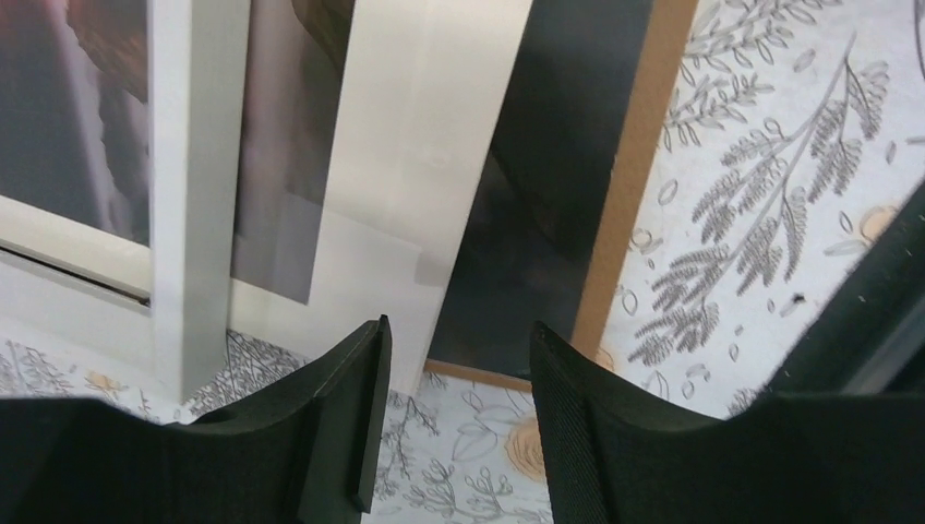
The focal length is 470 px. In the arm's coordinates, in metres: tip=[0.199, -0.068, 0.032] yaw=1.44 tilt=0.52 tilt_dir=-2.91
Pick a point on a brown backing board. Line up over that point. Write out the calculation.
Brown backing board: pixel (634, 147)
Spot straight below the gripper: (471, 295)
Error right in the image ~ 0.049 m
Error up in the image ~ 0.054 m
Image right, in the arm's axes = (cos(yaw), sin(yaw)) = (cos(1.44), sin(1.44)) = (0.130, 0.991)
Image up, in the arm's axes = (-sin(yaw), cos(yaw)) = (-0.991, 0.130)
Move = error right * image right + error up * image up = 0.049 * (0.130, 0.991) + 0.054 * (-0.991, 0.130) = (-0.047, 0.056) m
Goal = tip + move = (0.199, -0.068) + (-0.047, 0.056) = (0.152, -0.012) m
Distance to move = sqrt((-0.047)**2 + 0.056**2) = 0.073 m
Already lined up (within 0.02 m)? 0.073 >= 0.02, so no
